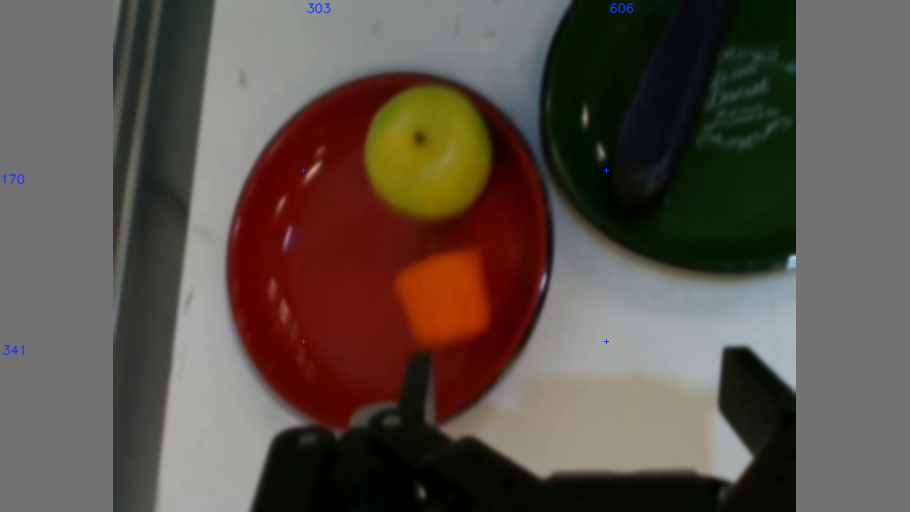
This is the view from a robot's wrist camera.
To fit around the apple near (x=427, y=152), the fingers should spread 0.085m.
